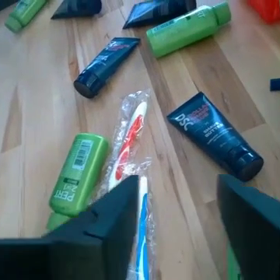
What is the projected distance from the fingertips to the green bottle @ (77, 173) along the approach direction? Answer in centimetres. -> Looking down the gripper's axis, the fingertips are behind the green bottle @ (77, 173) by 11.5 centimetres.
From the wrist camera view, is the green bottle @ (77, 173) on the gripper's left side? (Y/N) -> Y
Must the jaws be moved left so they line up with the wrapped toothbrush @ (124, 148)? (Y/N) -> Y
Should the TCP slide left or right to align with the navy tube @ (216, 134)? -> Compared with the jaws, the navy tube @ (216, 134) is off to the right.
How far should the end effector advance along its axis to be level with the navy tube @ (216, 134)? Answer in centimetres. -> In the gripper's forward direction, the gap from the tips to the navy tube @ (216, 134) measures 10.5 centimetres.
